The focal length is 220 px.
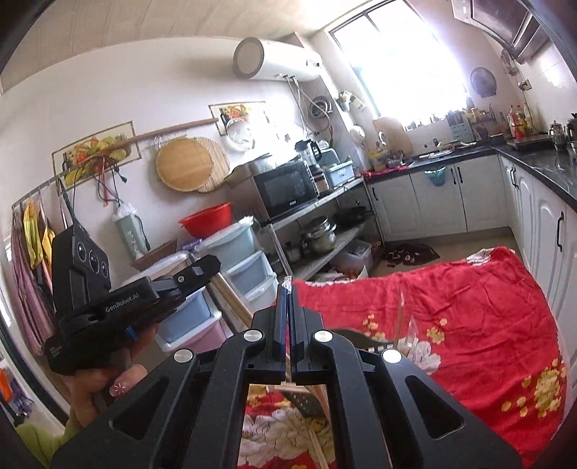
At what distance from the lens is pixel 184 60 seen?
1.23 meters

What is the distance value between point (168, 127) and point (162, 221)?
624 mm

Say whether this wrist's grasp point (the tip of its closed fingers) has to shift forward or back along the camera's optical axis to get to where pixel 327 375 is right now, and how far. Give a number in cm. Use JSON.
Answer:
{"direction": "back", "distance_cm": 6.3}

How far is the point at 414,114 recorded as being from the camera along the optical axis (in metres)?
1.75

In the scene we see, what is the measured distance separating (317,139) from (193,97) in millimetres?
1252

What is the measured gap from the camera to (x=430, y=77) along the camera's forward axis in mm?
1422

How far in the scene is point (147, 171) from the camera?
3.538 feet

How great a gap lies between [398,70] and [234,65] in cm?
166.4

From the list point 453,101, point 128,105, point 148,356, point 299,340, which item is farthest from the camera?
point 453,101

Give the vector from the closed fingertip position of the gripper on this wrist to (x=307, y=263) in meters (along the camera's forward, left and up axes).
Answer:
(1.290, -0.131, -0.134)

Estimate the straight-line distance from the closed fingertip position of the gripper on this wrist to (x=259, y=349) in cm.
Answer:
5.5

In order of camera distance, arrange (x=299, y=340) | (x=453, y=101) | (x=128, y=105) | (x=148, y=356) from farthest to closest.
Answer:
(x=453, y=101) > (x=128, y=105) > (x=148, y=356) > (x=299, y=340)

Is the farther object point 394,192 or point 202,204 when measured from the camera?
point 394,192

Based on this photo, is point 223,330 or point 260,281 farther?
point 260,281

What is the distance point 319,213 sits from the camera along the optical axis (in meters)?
1.99

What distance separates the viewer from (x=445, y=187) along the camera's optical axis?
1384 mm

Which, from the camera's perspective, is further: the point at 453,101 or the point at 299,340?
the point at 453,101

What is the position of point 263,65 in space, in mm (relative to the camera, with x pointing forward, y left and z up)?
(1354, 179, 1350)

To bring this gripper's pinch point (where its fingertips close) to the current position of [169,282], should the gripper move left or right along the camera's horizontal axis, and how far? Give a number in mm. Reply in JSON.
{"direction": "left", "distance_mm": 87}

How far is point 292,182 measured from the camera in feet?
4.19

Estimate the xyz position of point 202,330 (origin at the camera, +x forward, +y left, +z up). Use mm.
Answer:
(890, 382, -422)

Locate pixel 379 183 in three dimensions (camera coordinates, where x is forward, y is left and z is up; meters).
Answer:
(1.790, -0.822, 0.475)

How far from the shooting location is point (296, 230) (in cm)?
173.3

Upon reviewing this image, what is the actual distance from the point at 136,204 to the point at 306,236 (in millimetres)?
1091

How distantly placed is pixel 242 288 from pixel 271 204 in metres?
0.47

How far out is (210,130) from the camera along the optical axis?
136.9cm

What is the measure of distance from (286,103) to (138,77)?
1377 mm
